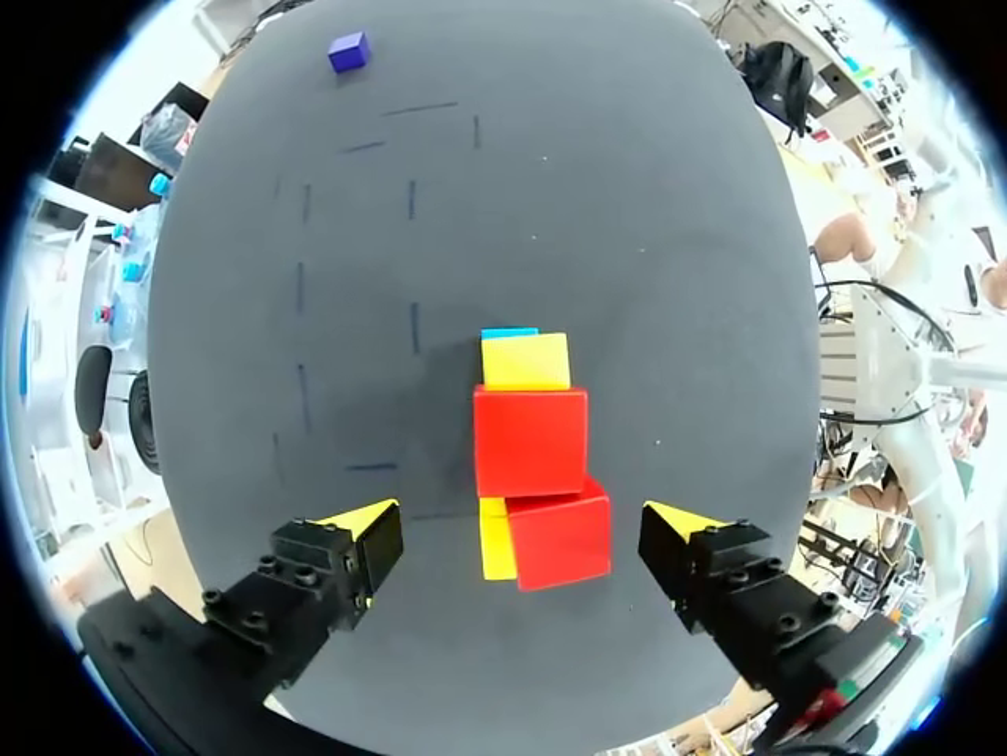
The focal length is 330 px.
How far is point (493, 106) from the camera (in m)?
0.192
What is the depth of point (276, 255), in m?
0.181
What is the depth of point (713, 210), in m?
0.216
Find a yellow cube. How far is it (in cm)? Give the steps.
Pixel: (520, 363)
Opposite edges: (483, 362), (568, 362)
Apparent size = 568 − 483 = 85 px
Real size ≈ 3.0 cm
Depth = focal length × real size ÷ apparent size = 330 × 3.0 ÷ 85 = 11.6 cm
